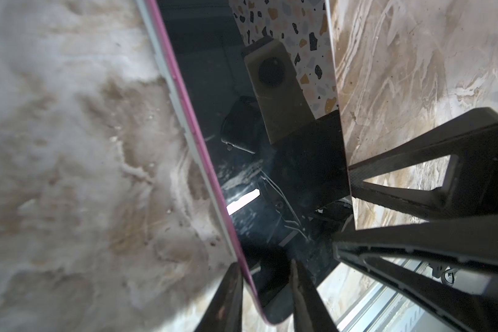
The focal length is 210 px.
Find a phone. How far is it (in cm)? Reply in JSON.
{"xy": [216, 11], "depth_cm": 7.7}
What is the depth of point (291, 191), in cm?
10.2
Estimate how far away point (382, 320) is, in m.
0.211
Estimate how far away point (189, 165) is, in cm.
8.6
